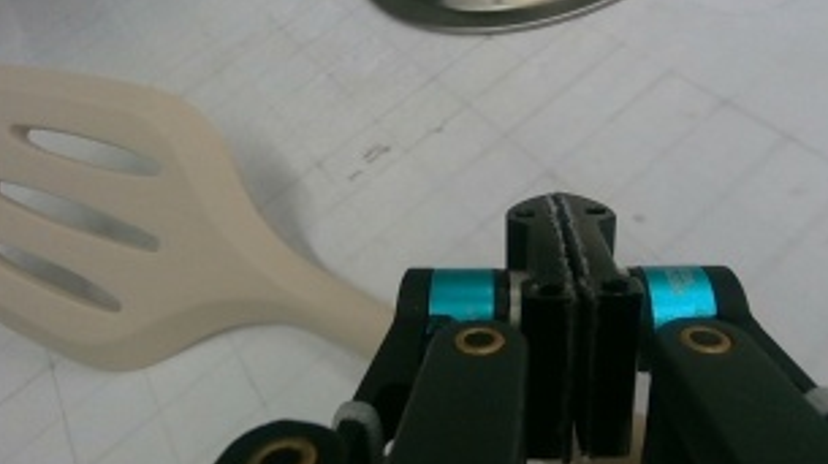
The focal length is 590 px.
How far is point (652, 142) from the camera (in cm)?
16.0
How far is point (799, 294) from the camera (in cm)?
12.8
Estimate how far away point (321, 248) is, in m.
0.169
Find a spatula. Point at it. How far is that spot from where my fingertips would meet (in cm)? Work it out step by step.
Where the fingertips would meet: at (540, 258), depth ≈ 11.2 cm
Spatula: at (44, 158), depth ≈ 16.3 cm
Forward = object depth - fingertip depth = 16.3 - 11.2 = 5.1 cm
Right of the fingertips ≈ -13.4 cm
Down from the fingertips ≈ -2.5 cm
Straight-line distance = √(forward² + right² + down²) = √(5.1² + (-13.4)² + (-2.5)²) = 14.6 cm
